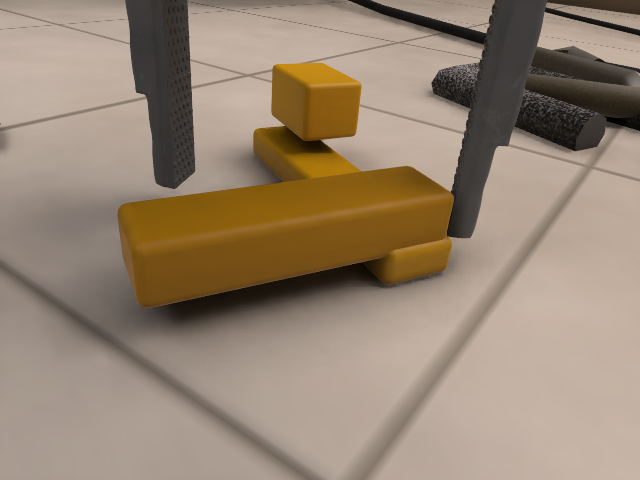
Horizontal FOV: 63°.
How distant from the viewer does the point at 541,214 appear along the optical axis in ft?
0.97

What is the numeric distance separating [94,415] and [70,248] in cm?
9.9

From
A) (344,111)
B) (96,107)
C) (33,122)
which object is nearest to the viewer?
(344,111)

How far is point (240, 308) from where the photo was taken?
0.20 metres

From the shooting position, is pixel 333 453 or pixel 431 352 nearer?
pixel 333 453

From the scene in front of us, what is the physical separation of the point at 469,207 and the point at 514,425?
3.67 inches

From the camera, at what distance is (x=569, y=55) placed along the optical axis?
1.869ft

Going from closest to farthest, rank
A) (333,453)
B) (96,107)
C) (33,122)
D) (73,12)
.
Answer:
(333,453), (33,122), (96,107), (73,12)

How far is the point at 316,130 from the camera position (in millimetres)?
291

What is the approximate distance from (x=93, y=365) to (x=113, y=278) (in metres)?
0.05

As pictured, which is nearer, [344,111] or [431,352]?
[431,352]

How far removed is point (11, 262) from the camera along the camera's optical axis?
0.22 m

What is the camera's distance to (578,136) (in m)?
0.39

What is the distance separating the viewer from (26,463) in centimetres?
14.0

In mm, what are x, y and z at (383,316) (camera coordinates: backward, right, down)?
(-206, 25, 30)

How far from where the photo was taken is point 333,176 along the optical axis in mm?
222

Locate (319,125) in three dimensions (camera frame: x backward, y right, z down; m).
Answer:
(-0.291, 0.000, -0.063)

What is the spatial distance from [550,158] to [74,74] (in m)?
0.41

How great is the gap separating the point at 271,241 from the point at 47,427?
3.46 inches

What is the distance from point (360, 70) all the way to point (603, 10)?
1251mm

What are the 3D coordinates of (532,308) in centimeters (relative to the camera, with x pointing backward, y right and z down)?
(-21.8, 8.8, 2.8)

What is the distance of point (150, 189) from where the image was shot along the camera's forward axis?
28.5 cm
